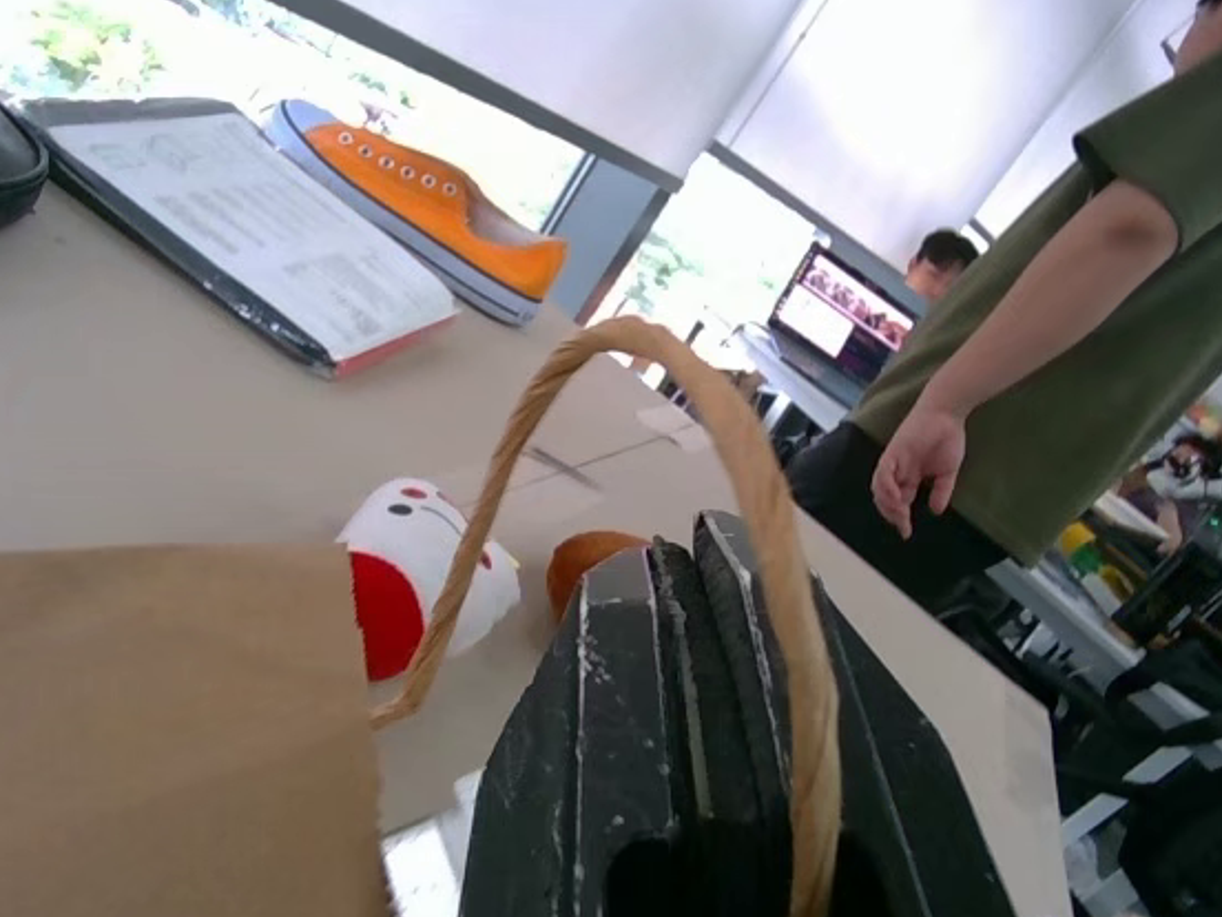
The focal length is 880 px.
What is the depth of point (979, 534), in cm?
96.6
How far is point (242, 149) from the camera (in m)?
0.567
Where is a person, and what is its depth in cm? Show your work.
Position in the image: (1088, 308)
Edges: (1023, 215), (1212, 379)
Size in pixels = √((1212 − 1023)² + (379 − 215)²) = 250 px
True size ≈ 26.0 cm
Distance = focal length × true size / size in pixels = 880 × 26.0 / 250 = 91.5 cm
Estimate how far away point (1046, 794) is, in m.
0.603
